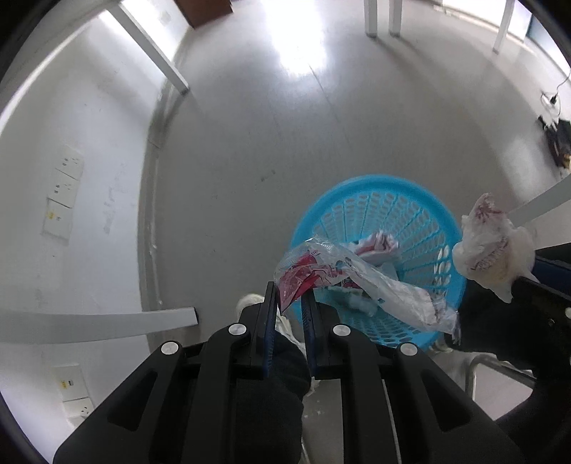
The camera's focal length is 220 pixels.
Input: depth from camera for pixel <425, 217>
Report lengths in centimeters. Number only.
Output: 31.0
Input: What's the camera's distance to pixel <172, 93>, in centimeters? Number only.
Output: 89.3
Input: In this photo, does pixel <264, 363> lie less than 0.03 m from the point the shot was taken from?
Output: no
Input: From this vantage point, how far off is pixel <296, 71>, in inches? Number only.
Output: 28.5
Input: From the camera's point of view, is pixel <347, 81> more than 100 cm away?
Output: no
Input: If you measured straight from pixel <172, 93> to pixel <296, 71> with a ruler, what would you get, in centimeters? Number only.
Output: 69.8
